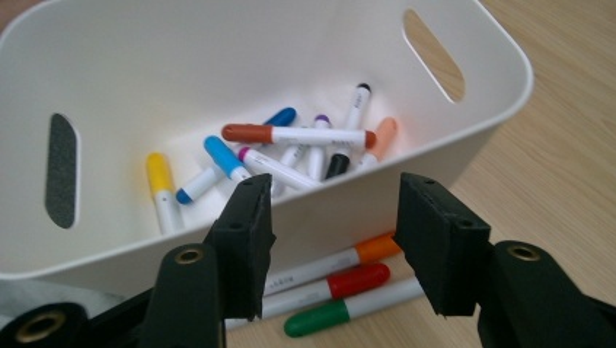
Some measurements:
**Question:** distance from camera to the point at 265,302? Give it in metres. No need to be exact. Leave out the unit.
**Answer:** 0.23

**Question:** Estimate the camera's range to the point at 76,29. Give it in metres. No need to be exact. Leave out the unit.
**Answer:** 0.21

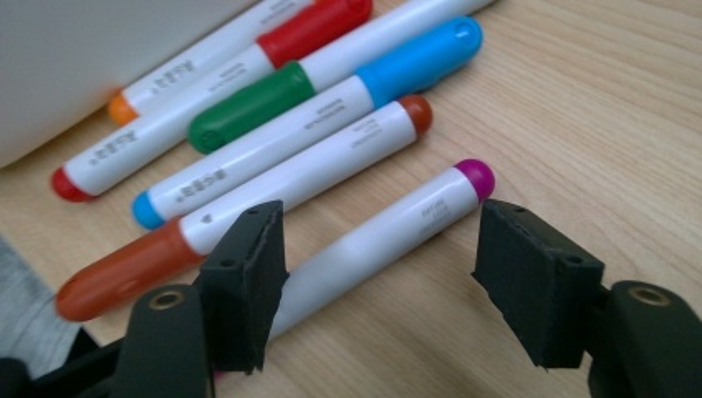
**Question:** distance from camera to the point at 628,198? Give it in metres. No need to be exact. Leave out the unit.
**Answer:** 0.11

**Question:** Estimate the camera's range to the point at 449,118. Give it in metres. No need to be exact. Leave out the unit.
**Answer:** 0.13

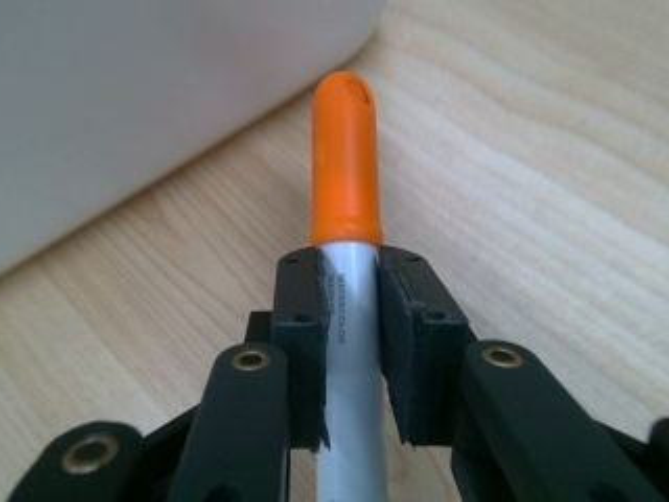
**Question:** distance from camera to the point at 400,76? Give it in metres. No need to be exact. Leave out the unit.
**Answer:** 0.16

**Question:** Estimate the camera's range to the point at 506,275. Give it in metres. No need to be exact. Leave out the unit.
**Answer:** 0.14

